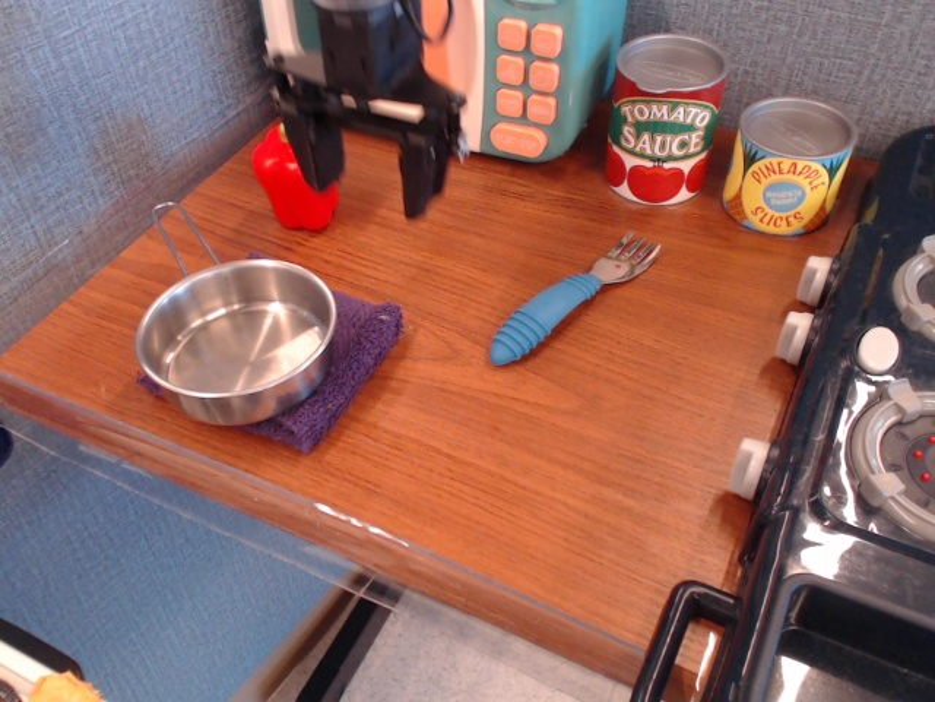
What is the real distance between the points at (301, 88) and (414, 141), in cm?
6.6
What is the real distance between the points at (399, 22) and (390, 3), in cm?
2.3
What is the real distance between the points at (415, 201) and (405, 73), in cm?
5.8
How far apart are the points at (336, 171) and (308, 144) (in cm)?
3.4
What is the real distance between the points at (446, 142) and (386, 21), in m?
0.057
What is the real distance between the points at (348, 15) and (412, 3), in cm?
3.8
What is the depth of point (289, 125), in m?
0.426
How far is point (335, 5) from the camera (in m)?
0.361
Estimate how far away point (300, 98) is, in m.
0.421
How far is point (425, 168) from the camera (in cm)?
40.6
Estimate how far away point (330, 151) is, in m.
0.450
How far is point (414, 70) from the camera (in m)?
0.410
